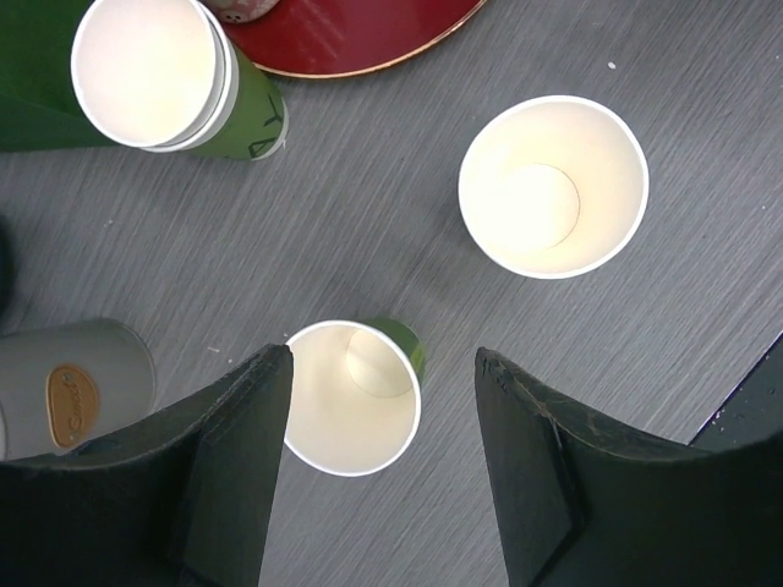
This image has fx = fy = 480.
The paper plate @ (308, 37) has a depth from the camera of 36 cm.
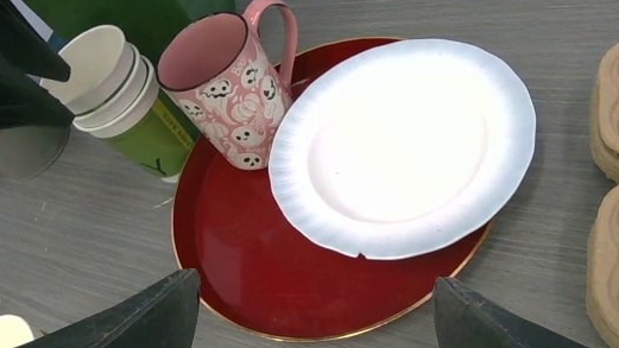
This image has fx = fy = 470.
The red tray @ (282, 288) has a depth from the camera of 38 cm.
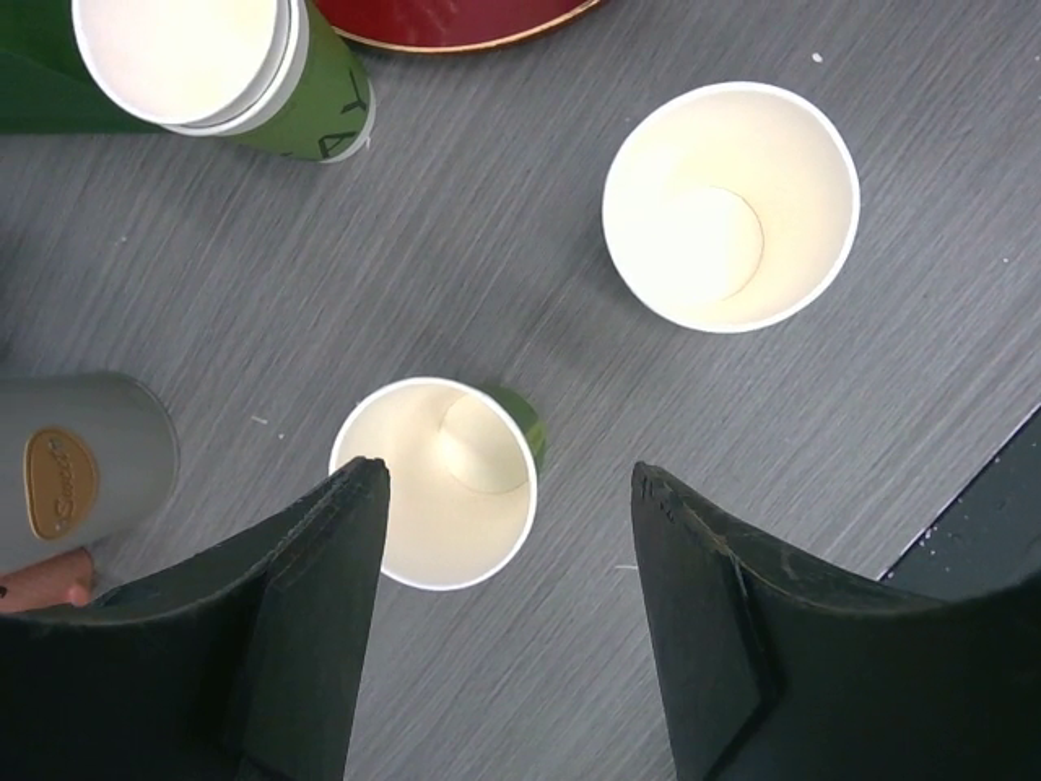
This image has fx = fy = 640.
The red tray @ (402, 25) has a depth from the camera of 34 cm.
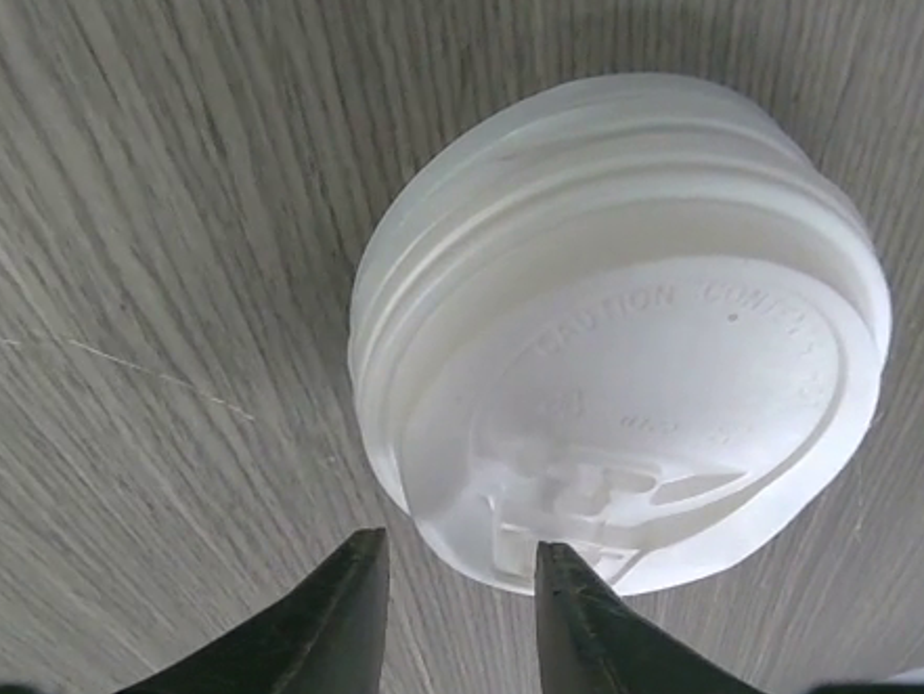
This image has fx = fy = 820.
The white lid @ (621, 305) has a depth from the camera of 11 cm.
